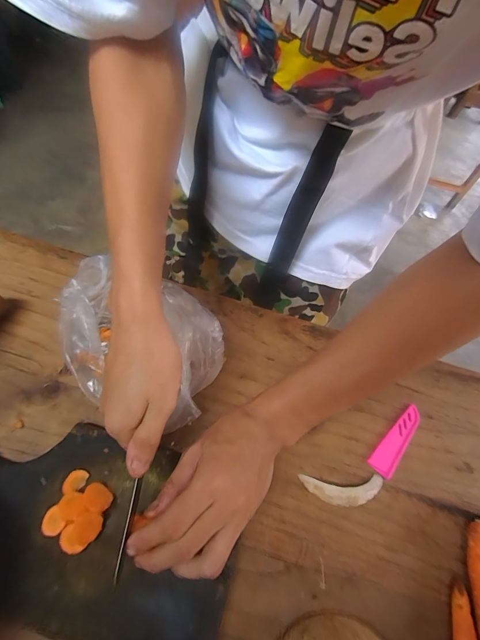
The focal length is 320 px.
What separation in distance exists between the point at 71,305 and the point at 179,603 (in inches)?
10.10

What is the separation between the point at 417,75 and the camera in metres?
0.206

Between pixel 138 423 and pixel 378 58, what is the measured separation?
0.286m

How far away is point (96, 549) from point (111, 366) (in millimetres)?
151

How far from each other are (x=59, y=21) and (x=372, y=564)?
19.43 inches

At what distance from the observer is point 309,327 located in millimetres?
406

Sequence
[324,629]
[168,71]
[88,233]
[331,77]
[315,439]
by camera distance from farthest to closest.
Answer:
[88,233]
[315,439]
[168,71]
[324,629]
[331,77]

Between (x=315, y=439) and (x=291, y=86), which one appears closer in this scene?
(x=291, y=86)

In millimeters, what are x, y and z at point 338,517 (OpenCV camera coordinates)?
(93, 186, 302)

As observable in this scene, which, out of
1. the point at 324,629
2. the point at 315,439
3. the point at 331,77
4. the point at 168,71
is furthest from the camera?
the point at 315,439

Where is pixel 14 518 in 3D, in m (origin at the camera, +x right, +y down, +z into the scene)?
(-0.186, 0.163, 0.264)

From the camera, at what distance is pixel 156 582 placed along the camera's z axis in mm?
254

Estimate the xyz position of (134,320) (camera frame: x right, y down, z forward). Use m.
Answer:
(-0.079, 0.001, 0.242)

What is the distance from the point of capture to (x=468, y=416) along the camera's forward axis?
1.231ft

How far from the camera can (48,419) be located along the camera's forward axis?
1.032ft

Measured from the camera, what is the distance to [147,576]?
0.255 metres

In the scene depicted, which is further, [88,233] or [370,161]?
[88,233]

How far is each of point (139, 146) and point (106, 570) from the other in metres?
0.336

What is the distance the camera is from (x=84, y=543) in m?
0.256

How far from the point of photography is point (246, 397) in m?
0.345

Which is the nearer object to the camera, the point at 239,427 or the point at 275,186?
the point at 239,427

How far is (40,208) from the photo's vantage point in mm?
1706

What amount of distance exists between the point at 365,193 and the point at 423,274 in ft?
0.601
